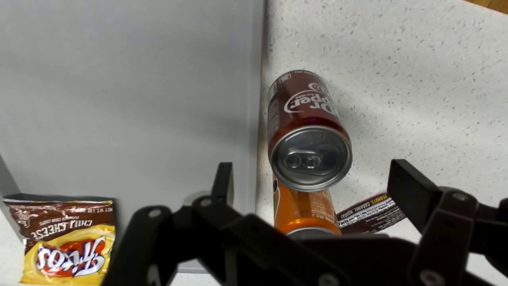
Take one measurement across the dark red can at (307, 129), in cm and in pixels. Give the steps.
Actual size ≈ 5.1 cm
Edge pixels: (268, 131), (345, 129)
Size in pixels = √((345 - 268)² + (131 - 129)²) = 77 px
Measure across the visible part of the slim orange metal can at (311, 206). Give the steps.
Actual size ≈ 5.3 cm
Edge pixels: (273, 208), (333, 206)
Size in pixels = √((333 - 273)² + (208 - 206)²) = 60 px
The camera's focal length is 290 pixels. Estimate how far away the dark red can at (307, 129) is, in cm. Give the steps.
Depth = focal length × actual size / size in pixels = 290 × 5.1 / 77 = 19.2 cm
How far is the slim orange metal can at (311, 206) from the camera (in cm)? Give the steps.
Depth = focal length × actual size / size in pixels = 290 × 5.3 / 60 = 25.6 cm
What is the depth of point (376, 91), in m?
0.273
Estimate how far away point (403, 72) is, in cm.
26.3
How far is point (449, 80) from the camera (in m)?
0.266
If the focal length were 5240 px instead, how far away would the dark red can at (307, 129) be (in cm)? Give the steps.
Depth = focal length × actual size / size in pixels = 5240 × 5.1 / 77 = 347.1 cm
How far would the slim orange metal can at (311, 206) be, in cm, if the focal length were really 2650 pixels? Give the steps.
Depth = focal length × actual size / size in pixels = 2650 × 5.3 / 60 = 234.1 cm
